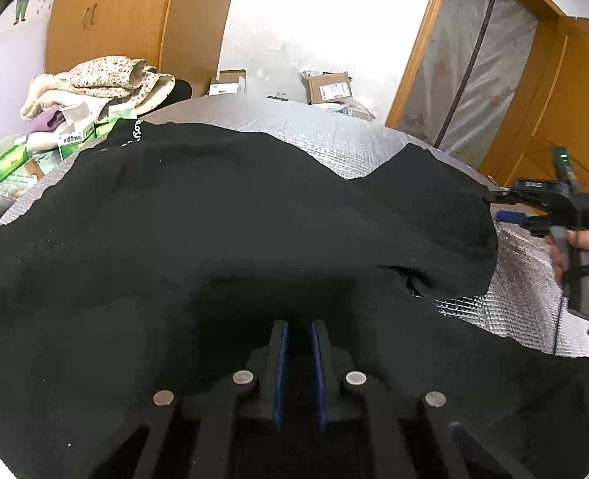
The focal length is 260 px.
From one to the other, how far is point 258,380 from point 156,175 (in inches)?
6.29

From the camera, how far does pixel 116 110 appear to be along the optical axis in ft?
1.535

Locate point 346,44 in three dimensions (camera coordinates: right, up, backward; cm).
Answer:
(24.5, 97.2, -99.6)

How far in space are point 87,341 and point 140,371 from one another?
0.036 meters

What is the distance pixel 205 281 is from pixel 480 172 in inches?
76.17

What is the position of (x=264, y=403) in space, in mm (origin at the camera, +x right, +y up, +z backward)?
(-9, -47, -64)

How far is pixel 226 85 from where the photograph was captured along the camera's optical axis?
1117 mm

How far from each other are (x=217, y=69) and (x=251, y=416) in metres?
1.523

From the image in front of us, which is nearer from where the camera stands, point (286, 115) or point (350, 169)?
point (350, 169)

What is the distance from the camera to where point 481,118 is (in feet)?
4.117

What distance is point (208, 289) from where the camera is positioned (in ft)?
0.427

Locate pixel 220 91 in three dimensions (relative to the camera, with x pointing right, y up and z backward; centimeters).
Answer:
(-37.6, 75.1, -112.3)

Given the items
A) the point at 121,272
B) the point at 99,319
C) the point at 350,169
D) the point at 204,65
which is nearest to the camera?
the point at 99,319

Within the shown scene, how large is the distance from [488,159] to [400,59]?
940 mm

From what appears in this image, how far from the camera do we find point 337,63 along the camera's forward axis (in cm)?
107.4

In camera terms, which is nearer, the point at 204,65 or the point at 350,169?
the point at 350,169

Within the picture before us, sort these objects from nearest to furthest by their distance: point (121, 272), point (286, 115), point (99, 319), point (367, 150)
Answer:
point (99, 319) → point (121, 272) → point (367, 150) → point (286, 115)

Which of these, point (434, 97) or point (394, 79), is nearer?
point (394, 79)

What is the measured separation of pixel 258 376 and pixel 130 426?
0.044 m

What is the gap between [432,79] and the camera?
1.202 meters

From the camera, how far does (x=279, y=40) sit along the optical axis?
102.7 cm

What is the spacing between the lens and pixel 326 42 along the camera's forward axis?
1.006 m

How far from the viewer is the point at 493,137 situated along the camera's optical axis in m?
1.301
